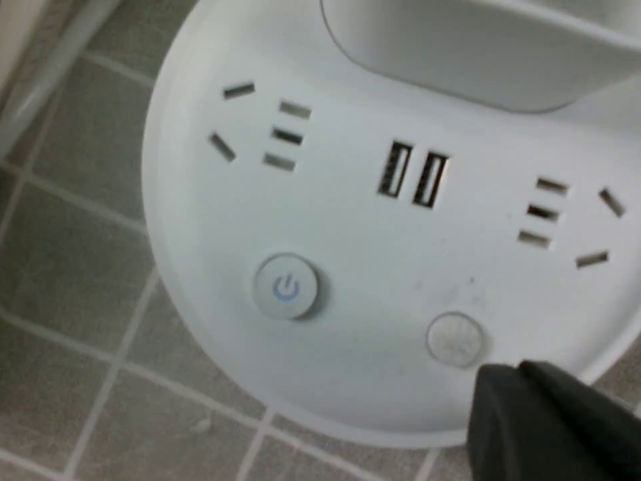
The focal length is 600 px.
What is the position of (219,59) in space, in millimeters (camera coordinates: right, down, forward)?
(-24, -43, 144)

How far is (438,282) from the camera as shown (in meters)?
0.145

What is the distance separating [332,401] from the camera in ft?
0.486

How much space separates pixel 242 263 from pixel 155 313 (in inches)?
1.80

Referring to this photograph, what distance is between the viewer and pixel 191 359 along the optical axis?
177mm

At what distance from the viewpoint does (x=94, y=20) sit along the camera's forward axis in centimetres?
16.3

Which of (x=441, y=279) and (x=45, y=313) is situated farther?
(x=45, y=313)

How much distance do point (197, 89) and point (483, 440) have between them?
0.326ft

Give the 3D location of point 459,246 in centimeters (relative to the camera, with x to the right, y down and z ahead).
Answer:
(3.3, 0.2, 14.5)

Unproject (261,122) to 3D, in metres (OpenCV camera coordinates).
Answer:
(-0.014, -0.028, 0.144)

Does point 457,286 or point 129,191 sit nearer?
point 457,286

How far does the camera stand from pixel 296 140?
144 millimetres

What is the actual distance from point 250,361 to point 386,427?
3.7 cm

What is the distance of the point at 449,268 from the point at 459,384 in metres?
0.028

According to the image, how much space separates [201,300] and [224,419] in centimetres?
4.9

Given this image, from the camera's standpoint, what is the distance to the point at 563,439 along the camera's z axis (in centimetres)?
9.0

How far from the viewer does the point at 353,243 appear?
0.145 m

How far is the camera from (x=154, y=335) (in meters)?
0.177

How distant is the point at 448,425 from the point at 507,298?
0.034m

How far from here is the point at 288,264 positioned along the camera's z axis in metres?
0.143
